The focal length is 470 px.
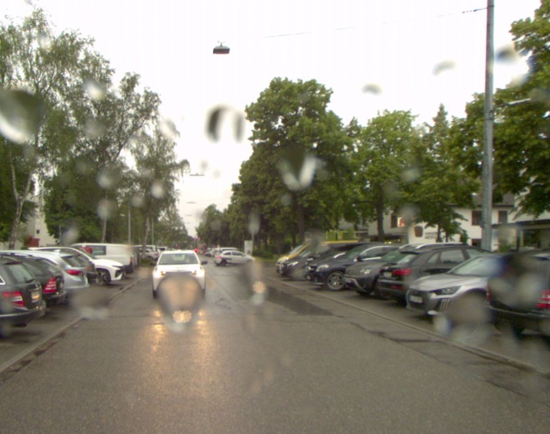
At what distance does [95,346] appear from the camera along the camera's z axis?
7.67 meters

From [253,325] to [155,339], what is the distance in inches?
91.7

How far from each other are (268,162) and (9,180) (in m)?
19.9

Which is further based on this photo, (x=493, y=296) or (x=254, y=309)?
(x=254, y=309)

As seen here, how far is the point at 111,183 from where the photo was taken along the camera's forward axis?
33941mm

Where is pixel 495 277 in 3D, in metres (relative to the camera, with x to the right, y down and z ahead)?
(3.52, 1.04, 8.54)

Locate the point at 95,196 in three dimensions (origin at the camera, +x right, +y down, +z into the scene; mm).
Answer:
(-14163, -1611, 34962)

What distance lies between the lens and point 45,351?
7.20 m

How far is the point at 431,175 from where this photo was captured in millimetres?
29792

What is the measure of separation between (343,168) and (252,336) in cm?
2513

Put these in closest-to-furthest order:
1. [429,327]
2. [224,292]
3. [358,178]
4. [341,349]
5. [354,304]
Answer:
[341,349]
[429,327]
[354,304]
[224,292]
[358,178]

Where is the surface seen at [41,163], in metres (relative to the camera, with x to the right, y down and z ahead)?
(-14.53, -3.33, 27.23)

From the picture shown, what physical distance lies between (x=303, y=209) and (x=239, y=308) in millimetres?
21965

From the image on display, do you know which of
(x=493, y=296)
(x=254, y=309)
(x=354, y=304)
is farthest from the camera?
(x=354, y=304)

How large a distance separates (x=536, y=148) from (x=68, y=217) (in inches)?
2381

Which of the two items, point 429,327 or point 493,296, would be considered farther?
point 429,327

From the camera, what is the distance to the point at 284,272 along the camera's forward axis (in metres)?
23.5

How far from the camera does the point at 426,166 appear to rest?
3089cm

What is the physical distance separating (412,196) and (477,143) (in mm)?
7768

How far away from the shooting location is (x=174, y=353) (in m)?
7.21

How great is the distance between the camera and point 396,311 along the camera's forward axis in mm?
12984

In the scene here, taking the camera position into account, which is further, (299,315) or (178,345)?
(299,315)

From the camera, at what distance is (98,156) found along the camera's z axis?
3363 cm
